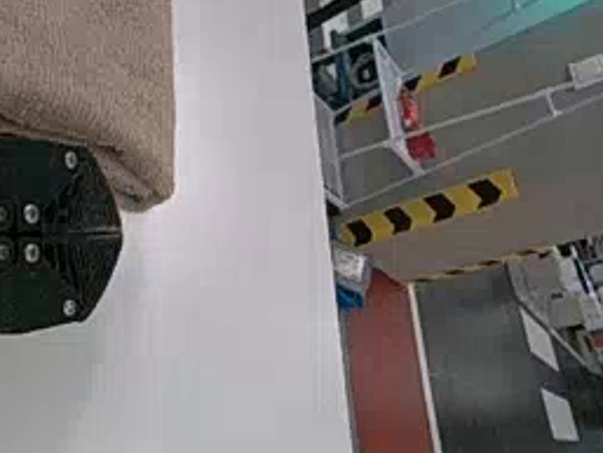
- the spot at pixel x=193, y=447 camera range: 25.9 centimeters
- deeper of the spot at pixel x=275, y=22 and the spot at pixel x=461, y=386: the spot at pixel x=461, y=386
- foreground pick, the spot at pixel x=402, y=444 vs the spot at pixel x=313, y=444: the spot at pixel x=313, y=444
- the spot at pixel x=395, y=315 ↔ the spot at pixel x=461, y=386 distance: 97.2 centimeters
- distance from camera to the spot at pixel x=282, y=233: 39.4 centimeters
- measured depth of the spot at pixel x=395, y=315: 292.8 centimeters
